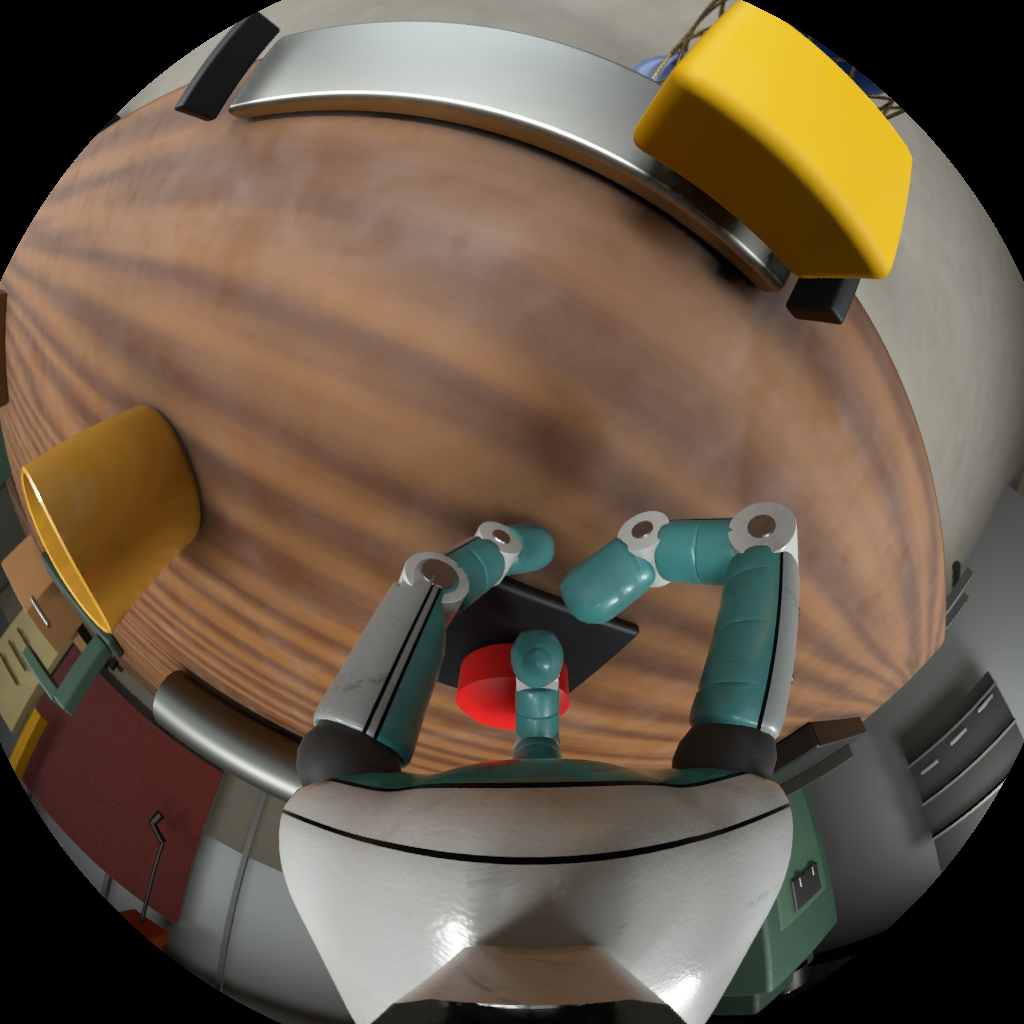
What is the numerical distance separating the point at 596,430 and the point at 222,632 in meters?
0.33

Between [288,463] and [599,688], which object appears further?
[599,688]

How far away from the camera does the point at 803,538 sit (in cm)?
13.6

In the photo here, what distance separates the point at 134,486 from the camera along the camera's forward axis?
0.283 feet

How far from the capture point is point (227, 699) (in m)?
0.31

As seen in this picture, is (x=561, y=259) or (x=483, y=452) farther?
(x=483, y=452)

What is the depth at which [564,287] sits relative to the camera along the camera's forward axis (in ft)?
0.30

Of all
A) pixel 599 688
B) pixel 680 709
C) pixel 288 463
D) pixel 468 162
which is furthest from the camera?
pixel 680 709

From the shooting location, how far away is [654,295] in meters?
0.09

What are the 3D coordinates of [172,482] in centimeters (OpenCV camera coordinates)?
(-17.5, -1.5, 11.1)

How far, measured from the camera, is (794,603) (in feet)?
0.16

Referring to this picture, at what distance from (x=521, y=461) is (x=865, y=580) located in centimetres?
27.8

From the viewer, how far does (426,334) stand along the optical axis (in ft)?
0.33

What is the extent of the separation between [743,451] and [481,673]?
14.8cm

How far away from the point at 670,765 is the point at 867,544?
0.35 metres

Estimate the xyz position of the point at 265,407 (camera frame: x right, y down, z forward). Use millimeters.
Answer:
(-104, -44, 112)

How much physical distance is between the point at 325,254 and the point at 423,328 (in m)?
0.05

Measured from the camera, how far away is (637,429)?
11.4cm

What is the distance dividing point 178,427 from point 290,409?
0.09m

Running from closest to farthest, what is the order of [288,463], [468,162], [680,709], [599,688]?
1. [468,162]
2. [288,463]
3. [599,688]
4. [680,709]

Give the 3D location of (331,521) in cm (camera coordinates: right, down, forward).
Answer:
(-8.3, 0.4, 14.0)

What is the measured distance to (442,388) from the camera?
110mm

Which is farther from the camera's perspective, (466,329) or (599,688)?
(599,688)
